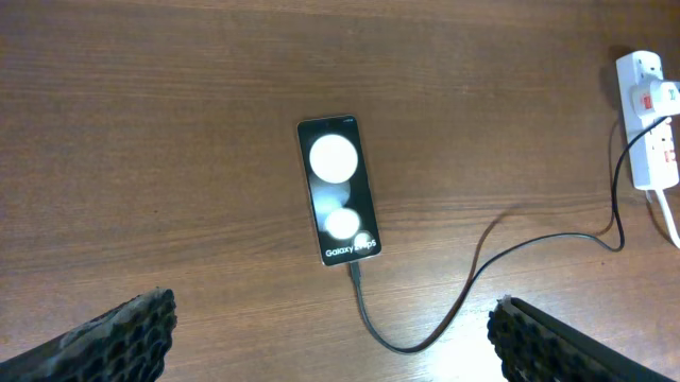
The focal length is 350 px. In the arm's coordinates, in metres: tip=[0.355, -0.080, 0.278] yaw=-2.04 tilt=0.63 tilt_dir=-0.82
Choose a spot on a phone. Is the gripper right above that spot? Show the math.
Phone: at (341, 200)
Where the gripper would land: (273, 256)
Error right in the picture ≈ 0.074 m
Error up in the picture ≈ 0.063 m
Picture right, in the arm's axes = (cos(yaw), sin(yaw)) = (cos(-2.04), sin(-2.04)) = (-0.452, -0.892)
Picture up, in the arm's axes = (-sin(yaw), cos(yaw)) = (0.892, -0.452)
Move = error right · picture right + error up · picture up = 0.074 · (-0.452, -0.892) + 0.063 · (0.892, -0.452) = (0.023, -0.094) m
Goal = tip + move = (0.355, -0.080) + (0.023, -0.094) = (0.378, -0.174) m
Distance to move = √(0.023² + (-0.094)²) = 0.097 m
Lined up (within 0.02 m)? 0.097 ≥ 0.02, so no
